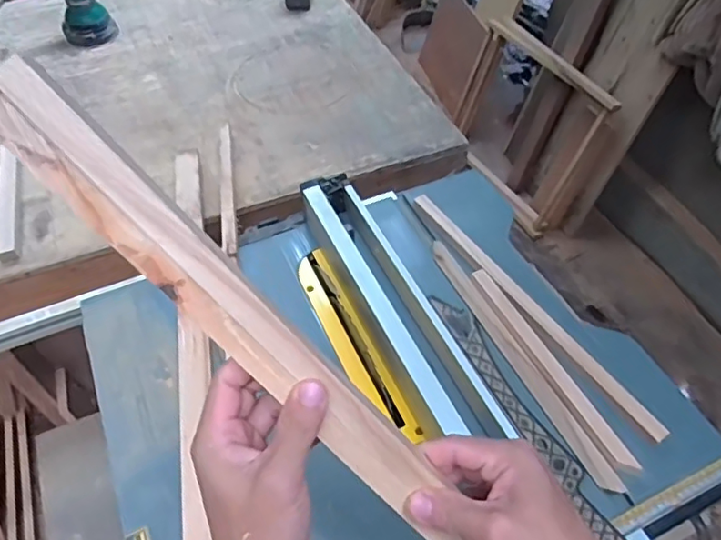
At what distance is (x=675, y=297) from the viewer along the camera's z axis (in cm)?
202.2

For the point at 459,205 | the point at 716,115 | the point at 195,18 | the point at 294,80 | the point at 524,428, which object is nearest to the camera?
the point at 524,428

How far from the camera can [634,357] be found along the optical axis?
745mm

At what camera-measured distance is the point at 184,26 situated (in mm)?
1410

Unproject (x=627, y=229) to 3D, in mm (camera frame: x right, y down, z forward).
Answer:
(1002, -152, 2128)

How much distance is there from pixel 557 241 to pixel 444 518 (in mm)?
1984

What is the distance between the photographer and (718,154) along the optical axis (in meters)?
1.625

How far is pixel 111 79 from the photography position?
1.249 m

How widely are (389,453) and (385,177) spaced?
0.754m

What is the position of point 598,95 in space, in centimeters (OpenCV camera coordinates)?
(75.7, -55.7, 180.3)

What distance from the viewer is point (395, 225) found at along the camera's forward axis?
0.910 m

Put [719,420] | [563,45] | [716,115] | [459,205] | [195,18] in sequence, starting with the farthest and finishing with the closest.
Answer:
[563,45]
[719,420]
[716,115]
[195,18]
[459,205]

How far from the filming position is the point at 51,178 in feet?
0.905

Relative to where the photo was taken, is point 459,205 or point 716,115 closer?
point 459,205

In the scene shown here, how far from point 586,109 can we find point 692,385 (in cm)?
99.0

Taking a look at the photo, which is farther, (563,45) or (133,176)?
(563,45)

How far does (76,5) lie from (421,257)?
1067 millimetres

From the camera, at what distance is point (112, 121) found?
3.726ft

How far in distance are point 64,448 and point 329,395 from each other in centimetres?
88.0

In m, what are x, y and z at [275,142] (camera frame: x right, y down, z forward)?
(-0.163, -0.245, 1.086)

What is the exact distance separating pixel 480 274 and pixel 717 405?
1.438 meters

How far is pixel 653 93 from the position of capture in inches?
68.77

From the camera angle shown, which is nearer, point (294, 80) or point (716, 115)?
point (294, 80)
